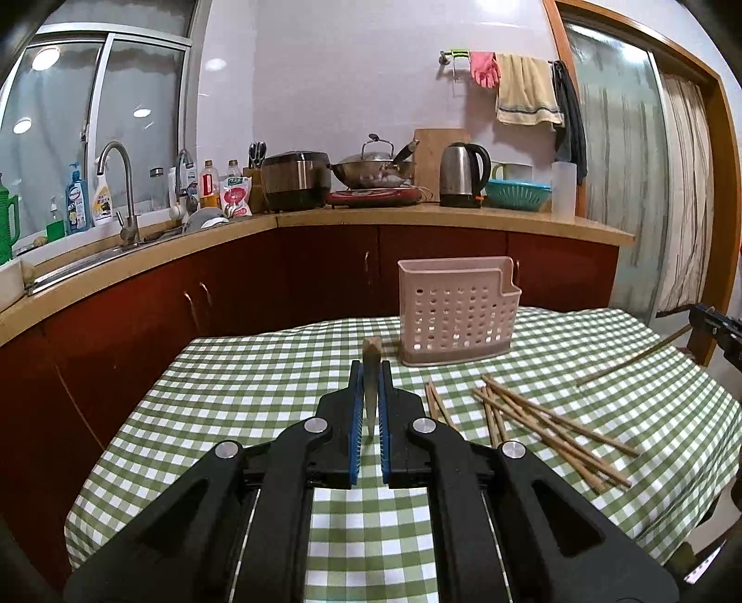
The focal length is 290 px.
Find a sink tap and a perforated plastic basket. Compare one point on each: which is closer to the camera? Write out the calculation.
Sink tap: at (130, 233), depth ~ 72.7 cm
Perforated plastic basket: at (457, 304), depth ~ 38.4 cm
Comparison: 38.4 < 72.7
Closer to the camera: perforated plastic basket
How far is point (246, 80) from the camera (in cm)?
123.9
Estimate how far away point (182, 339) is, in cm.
57.4
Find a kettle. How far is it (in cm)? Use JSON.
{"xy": [462, 181], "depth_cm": 87.9}
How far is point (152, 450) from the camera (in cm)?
23.7
